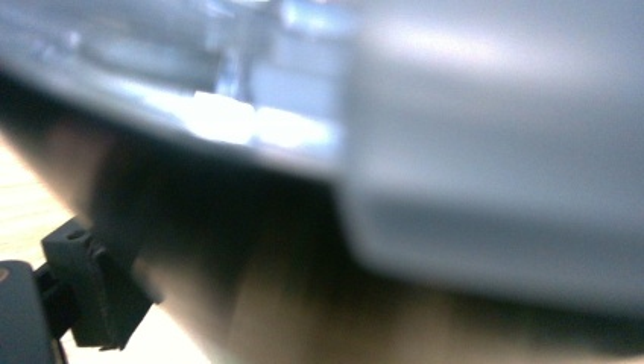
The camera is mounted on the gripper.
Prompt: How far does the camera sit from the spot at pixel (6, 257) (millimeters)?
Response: About 174 millimeters

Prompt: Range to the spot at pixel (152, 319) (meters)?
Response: About 0.158 meters

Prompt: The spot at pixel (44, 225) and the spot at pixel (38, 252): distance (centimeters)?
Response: About 1.8 centimeters

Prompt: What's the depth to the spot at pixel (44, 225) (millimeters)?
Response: About 187 millimeters

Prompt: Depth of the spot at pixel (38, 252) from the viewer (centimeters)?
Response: About 17.6 centimeters

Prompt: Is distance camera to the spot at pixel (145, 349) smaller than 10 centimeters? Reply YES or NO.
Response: NO

